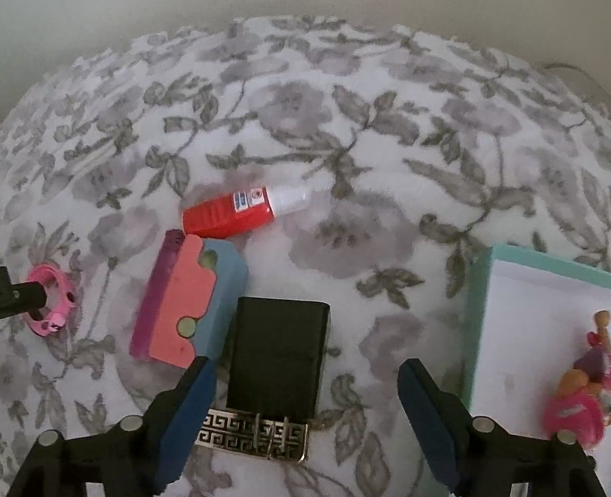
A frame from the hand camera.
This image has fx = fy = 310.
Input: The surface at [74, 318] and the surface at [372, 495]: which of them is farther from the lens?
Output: That's the surface at [74, 318].
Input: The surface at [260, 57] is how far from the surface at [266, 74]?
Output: 41mm
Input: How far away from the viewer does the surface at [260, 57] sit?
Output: The camera is 279mm from the surface at [260, 57].
